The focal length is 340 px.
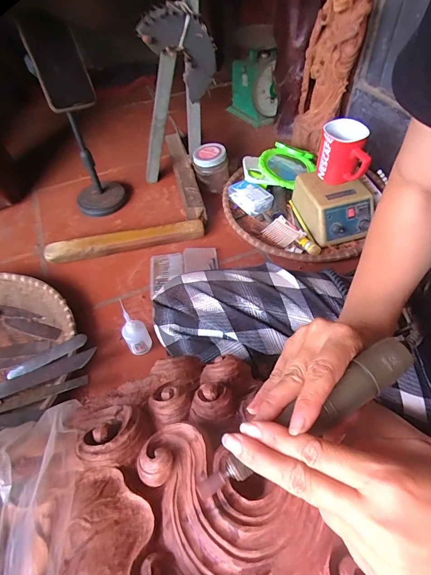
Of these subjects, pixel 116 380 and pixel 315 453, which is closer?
pixel 315 453

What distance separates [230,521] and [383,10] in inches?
32.89

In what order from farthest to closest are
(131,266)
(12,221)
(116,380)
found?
1. (12,221)
2. (131,266)
3. (116,380)

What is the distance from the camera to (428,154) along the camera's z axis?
1.011 feet

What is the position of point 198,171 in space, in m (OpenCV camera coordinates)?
(-0.035, -0.247, 0.725)

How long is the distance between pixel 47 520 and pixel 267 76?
3.193ft

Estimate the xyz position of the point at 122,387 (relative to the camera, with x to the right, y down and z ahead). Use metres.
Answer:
(-0.087, 0.094, 0.320)

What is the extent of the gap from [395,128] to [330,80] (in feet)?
0.539

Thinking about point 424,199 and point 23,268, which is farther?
point 23,268

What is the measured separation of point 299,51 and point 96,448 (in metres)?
0.810

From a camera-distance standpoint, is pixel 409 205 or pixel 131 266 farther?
pixel 131 266

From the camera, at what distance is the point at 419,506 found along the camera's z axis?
0.163 metres

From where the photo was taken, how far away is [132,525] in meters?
0.220

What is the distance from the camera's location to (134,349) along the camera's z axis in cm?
51.8

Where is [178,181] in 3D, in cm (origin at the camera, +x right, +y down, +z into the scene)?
(-8.0, -23.1, 74.3)

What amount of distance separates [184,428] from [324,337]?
0.124 metres

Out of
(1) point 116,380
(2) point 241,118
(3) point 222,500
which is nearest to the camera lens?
(3) point 222,500

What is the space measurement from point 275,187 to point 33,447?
0.632 metres

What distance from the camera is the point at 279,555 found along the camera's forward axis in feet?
0.674

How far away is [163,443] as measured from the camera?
25.0cm

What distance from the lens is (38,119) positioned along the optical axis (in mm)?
863

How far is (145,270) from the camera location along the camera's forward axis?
64.7cm

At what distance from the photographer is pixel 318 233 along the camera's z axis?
64.0 cm
